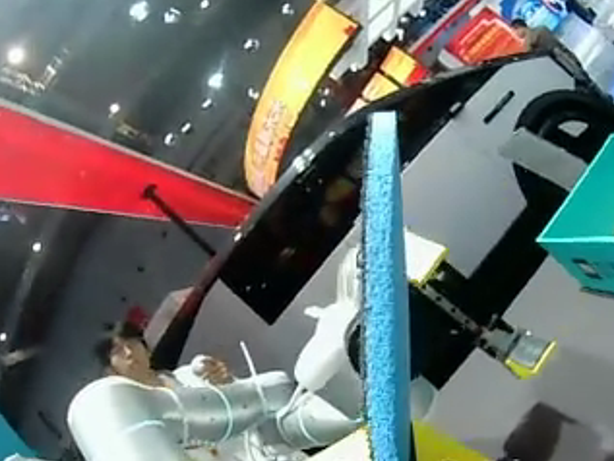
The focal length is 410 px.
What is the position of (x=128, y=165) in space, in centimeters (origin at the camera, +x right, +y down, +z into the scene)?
(-263.1, -97.8, 558.3)

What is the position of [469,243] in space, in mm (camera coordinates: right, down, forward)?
(1084, 73, 2605)

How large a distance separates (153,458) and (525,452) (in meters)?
0.519

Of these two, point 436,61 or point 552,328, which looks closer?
point 552,328

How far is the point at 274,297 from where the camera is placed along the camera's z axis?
2839 millimetres

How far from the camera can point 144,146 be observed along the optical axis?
18.463 feet

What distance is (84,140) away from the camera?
16.008ft

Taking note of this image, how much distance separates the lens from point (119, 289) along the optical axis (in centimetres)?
593.6

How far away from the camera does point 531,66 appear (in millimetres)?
2547

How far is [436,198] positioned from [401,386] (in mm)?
2698

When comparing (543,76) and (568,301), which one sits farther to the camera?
(543,76)

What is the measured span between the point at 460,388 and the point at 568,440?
457 millimetres

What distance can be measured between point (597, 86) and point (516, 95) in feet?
2.837

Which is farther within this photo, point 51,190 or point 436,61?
point 436,61

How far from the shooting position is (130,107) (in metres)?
5.154

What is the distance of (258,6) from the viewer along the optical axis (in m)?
5.526

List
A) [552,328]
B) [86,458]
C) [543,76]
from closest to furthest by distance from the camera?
1. [86,458]
2. [552,328]
3. [543,76]

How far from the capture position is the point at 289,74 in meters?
5.955

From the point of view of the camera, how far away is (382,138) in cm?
9.8

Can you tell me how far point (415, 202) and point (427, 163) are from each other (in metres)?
0.277

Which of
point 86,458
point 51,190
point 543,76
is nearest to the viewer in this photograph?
point 86,458

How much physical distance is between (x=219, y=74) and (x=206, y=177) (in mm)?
1579

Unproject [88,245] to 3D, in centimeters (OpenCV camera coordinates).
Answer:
(-351.5, 13.0, 589.3)
